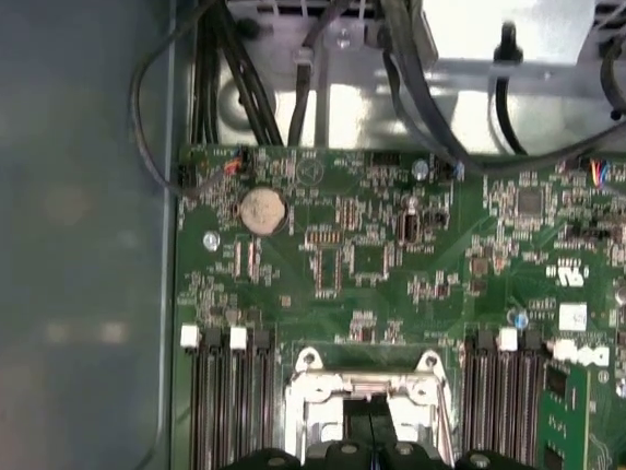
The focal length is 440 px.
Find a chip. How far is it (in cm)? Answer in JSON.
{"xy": [530, 198], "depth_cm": 20.0}
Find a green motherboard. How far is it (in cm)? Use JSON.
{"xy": [374, 260], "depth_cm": 19.9}
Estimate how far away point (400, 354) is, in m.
0.200
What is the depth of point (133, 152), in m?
0.162
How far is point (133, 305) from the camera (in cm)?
16.6
